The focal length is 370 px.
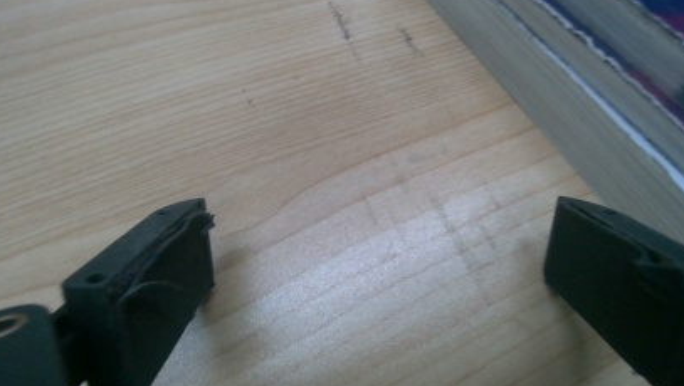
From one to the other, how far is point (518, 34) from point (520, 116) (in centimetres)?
2.6

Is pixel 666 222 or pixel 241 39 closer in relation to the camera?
pixel 666 222

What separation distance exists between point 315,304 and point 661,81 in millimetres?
103

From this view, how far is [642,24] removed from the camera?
0.09m

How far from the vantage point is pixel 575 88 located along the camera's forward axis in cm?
10.1

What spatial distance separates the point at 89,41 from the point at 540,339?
18.8 cm

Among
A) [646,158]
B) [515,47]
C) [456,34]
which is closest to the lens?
[646,158]

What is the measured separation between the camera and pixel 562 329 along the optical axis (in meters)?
0.09

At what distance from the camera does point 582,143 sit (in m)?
0.11

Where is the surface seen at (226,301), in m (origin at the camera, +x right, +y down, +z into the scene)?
(-0.032, 0.030, 0.100)

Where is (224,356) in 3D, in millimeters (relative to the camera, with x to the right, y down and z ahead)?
(-31, 42, 94)

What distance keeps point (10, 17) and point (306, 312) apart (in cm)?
17.6

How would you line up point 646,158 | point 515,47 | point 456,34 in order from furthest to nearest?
point 456,34, point 515,47, point 646,158

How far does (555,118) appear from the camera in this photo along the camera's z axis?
0.365 ft

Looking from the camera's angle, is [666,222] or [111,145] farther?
[111,145]

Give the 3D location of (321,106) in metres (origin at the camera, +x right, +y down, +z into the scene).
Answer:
(-0.007, -0.030, 0.126)

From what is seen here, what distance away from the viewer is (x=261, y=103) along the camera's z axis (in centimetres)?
12.8

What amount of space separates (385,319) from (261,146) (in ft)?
0.22

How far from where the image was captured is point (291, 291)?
0.329ft

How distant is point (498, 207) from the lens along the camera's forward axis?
0.11 meters

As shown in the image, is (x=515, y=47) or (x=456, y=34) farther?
(x=456, y=34)

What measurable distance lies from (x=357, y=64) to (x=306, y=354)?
0.324 ft

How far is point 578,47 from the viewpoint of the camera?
9.7 centimetres
